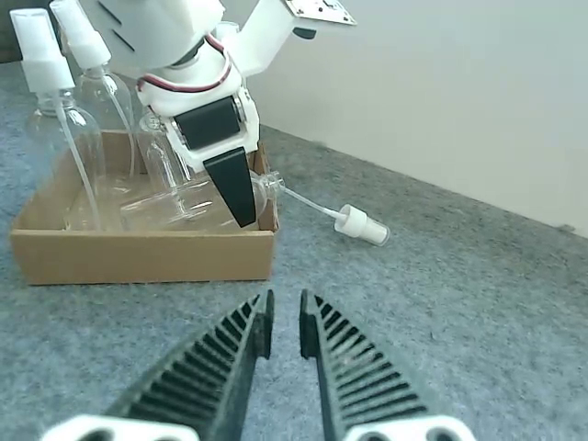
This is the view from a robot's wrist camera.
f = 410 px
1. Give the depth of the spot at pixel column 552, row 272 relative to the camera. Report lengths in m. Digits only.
0.338
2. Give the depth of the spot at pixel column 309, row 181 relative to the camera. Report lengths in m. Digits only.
0.411
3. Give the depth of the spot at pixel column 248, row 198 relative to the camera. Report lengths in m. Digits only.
0.248
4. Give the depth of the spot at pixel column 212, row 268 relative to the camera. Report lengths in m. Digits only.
0.269
